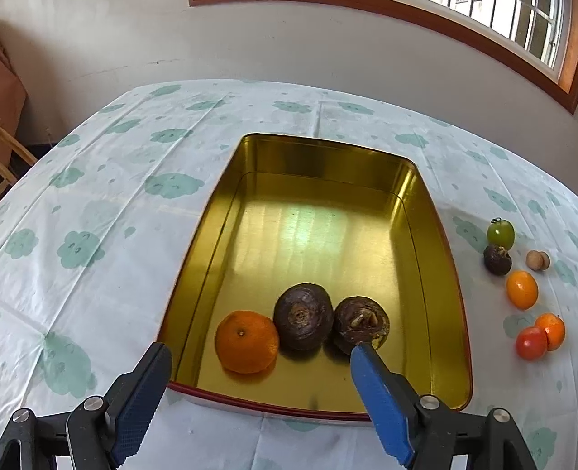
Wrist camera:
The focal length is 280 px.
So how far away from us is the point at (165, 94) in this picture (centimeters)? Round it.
In this image, the depth of the point at (165, 94) is roughly 48 centimeters.
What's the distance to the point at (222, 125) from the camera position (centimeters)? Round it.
The distance from the camera to the point at (222, 125) is 37 centimeters.
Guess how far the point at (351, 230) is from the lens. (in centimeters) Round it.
The point at (351, 230) sits 24 centimeters from the camera.
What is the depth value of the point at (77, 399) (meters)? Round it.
The camera sees the point at (77, 399) at a depth of 0.12 meters.
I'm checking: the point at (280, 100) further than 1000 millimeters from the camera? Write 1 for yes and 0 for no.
0
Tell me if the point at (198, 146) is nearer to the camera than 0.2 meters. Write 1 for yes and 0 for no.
0
